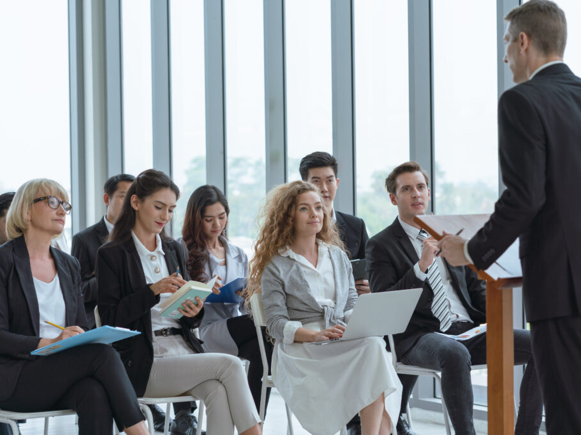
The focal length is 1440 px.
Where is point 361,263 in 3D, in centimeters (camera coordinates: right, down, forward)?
(39, 25, 775)

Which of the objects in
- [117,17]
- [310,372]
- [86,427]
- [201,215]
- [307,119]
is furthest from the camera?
[117,17]

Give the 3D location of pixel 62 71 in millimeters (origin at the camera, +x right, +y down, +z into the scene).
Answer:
(-2428, -1560, 15284)

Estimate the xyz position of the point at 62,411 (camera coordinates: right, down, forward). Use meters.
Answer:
(-0.89, 0.76, 5.62)

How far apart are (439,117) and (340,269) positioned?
2.21 metres

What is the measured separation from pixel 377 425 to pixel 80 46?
9.53m

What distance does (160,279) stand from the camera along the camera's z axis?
277 inches

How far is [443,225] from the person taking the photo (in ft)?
15.0

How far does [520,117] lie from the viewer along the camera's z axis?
4.15 meters

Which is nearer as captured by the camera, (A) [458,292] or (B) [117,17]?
(A) [458,292]

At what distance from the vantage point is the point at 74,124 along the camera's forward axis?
49.6 ft

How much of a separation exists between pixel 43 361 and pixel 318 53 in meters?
5.47

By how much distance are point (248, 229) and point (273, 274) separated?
16.9ft

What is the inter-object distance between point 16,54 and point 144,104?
1.75 metres

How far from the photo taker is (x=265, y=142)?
11.5m

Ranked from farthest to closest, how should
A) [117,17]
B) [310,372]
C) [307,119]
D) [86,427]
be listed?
1. [117,17]
2. [307,119]
3. [310,372]
4. [86,427]

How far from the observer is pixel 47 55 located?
1521 centimetres

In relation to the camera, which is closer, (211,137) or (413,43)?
(413,43)

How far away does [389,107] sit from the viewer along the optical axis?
383 inches

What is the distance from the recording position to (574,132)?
4180 millimetres

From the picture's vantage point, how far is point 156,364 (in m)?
6.44

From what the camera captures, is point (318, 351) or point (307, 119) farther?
point (307, 119)

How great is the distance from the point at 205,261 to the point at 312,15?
2.80m
